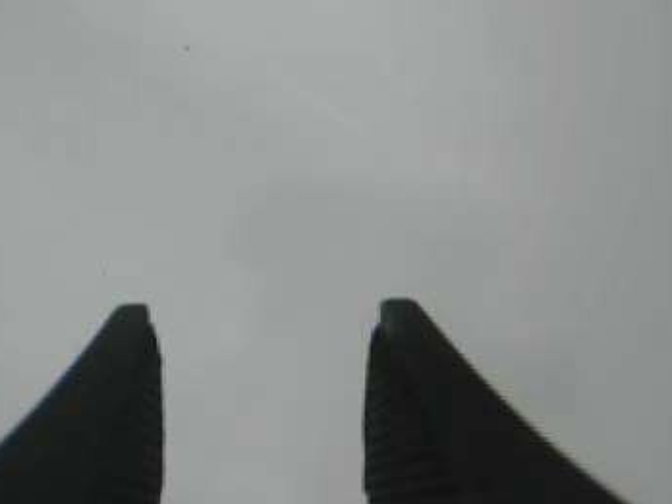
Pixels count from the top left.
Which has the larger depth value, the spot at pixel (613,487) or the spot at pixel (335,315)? the spot at pixel (613,487)
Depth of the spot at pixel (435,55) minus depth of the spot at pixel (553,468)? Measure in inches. approx. 10.9 in
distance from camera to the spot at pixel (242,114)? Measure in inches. approx. 13.2 in
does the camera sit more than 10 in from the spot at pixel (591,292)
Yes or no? yes
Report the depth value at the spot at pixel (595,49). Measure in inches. approx. 15.3 in
